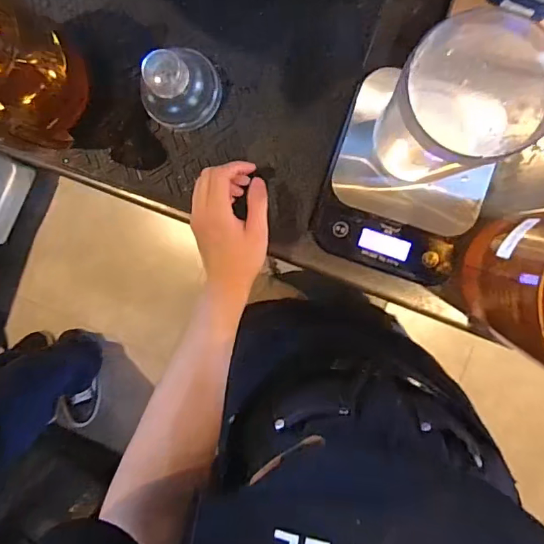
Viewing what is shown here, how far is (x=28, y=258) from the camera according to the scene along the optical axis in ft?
4.539

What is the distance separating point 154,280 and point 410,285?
1139mm

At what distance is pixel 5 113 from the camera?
1.251ft

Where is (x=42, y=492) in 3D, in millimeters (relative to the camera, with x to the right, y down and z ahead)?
(-648, 602, 1376)

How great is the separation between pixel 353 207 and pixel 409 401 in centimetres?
19.8

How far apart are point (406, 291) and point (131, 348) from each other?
120.3 centimetres

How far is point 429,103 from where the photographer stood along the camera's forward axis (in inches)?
16.01

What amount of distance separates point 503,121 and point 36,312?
1.388 m

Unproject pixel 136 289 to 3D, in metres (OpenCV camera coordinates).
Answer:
(-0.443, 0.046, 1.521)

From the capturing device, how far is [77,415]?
4.495 feet

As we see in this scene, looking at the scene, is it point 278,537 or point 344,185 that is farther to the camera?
point 344,185

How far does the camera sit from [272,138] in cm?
52.1

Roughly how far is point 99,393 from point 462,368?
1.008 m

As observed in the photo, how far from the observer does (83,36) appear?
528mm

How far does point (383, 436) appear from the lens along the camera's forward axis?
1.417 ft

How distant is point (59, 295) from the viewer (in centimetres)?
144.8

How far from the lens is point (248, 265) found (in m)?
0.473

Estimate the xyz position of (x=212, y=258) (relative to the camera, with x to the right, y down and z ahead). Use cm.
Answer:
(-6.1, -1.7, 47.0)

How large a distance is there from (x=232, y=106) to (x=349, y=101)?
0.426ft

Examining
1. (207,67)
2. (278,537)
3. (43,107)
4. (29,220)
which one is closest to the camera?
(278,537)

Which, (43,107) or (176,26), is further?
(176,26)

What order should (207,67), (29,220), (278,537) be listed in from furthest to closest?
1. (29,220)
2. (207,67)
3. (278,537)

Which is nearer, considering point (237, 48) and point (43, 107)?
point (43, 107)
